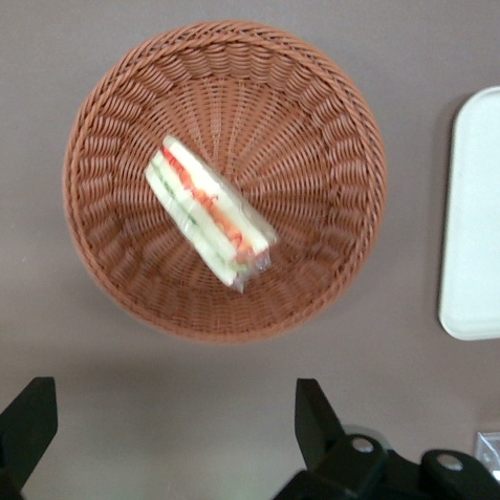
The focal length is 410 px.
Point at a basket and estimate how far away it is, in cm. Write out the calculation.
Location: (250, 95)
Endpoints: (64, 181), (385, 181)
Size in the image = 385 − 64 = 321 px
Actual size ≈ 28.7 cm
Depth = focal length × actual size / size in the image = 410 × 28.7 / 321 = 36.7 cm
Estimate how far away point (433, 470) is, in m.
0.093
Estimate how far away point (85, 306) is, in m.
0.467
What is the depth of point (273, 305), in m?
0.425
